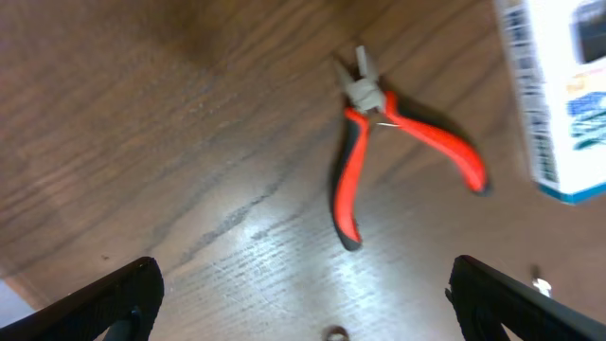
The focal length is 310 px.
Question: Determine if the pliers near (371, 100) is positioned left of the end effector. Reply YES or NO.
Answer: NO.

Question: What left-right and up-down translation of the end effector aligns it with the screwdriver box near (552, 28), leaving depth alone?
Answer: 10.8 cm right, 7.2 cm up.

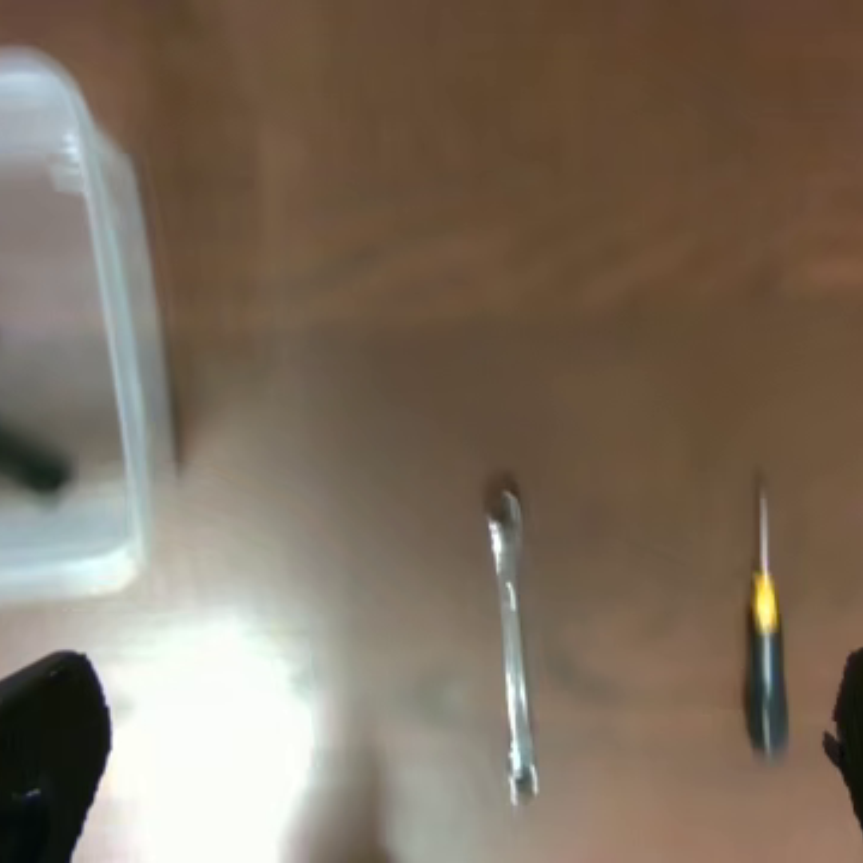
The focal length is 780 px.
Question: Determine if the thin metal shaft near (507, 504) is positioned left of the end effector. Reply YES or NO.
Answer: NO.

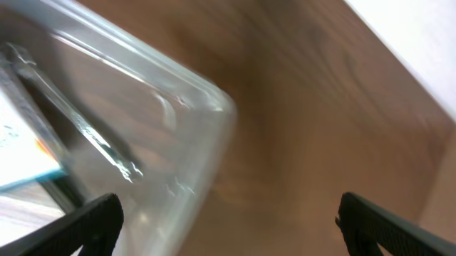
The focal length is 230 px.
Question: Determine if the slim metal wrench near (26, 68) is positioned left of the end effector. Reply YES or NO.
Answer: YES.

